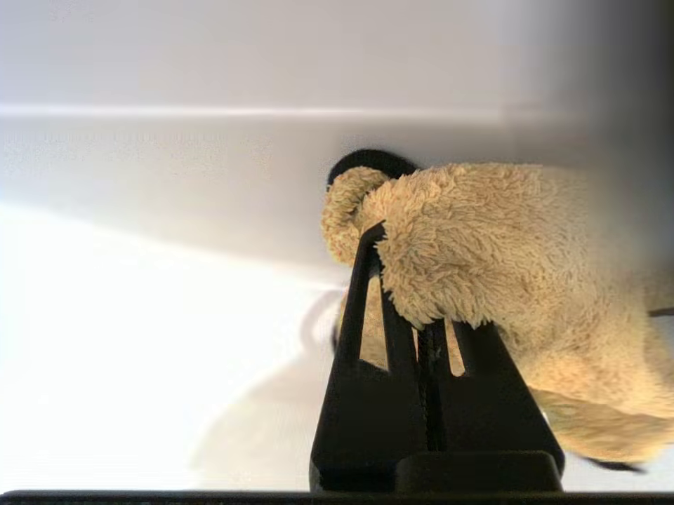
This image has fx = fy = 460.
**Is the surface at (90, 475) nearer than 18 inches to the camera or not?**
Yes.

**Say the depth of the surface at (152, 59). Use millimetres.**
206 millimetres.

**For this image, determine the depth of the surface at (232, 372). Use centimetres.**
25.6 centimetres.

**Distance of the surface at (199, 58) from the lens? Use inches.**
7.9 inches.

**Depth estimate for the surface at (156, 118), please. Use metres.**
0.200 metres.

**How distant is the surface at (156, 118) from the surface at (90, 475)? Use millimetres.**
197 millimetres.

